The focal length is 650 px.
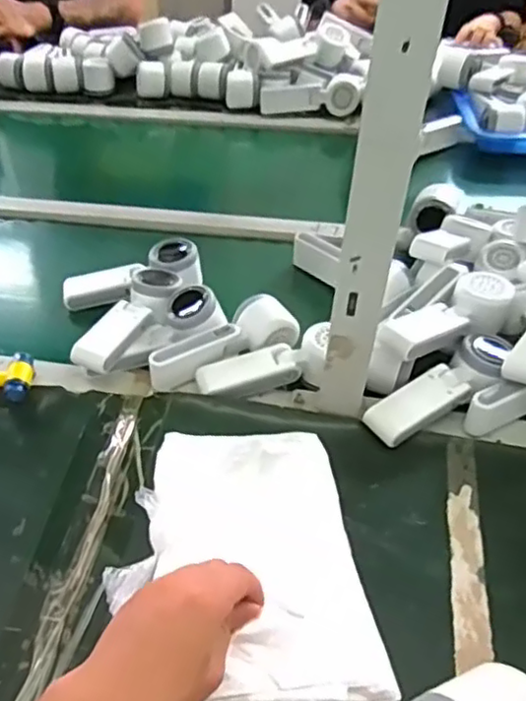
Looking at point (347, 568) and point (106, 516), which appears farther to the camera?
point (106, 516)

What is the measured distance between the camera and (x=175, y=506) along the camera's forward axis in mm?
509

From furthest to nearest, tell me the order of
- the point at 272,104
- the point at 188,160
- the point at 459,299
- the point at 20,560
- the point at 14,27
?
the point at 188,160
the point at 14,27
the point at 272,104
the point at 459,299
the point at 20,560

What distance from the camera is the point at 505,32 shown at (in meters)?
1.480

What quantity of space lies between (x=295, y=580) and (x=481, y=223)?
0.557m

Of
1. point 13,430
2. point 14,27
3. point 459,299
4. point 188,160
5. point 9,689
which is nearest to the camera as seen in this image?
point 9,689

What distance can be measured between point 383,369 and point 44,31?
1227 millimetres

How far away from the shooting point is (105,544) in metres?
0.531

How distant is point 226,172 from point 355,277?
6.021 ft

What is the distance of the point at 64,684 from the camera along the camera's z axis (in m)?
0.333

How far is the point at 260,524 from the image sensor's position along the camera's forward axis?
0.512 metres

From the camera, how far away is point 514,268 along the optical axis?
77.0 cm

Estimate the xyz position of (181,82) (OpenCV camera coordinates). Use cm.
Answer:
(-15.2, -47.9, 124.9)

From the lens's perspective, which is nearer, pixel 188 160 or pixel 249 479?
pixel 249 479

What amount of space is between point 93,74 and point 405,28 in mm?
974

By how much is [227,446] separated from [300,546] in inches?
4.20

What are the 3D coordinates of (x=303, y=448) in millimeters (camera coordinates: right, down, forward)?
(34, 86, 561)

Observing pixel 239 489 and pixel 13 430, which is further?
pixel 13 430

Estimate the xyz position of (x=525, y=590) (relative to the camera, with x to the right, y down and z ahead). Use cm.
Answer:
(21.1, 19.5, 53.2)

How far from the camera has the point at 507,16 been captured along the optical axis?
60.19 inches

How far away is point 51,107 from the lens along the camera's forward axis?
1.289m

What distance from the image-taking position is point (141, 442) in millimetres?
615

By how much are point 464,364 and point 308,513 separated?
24.7 cm
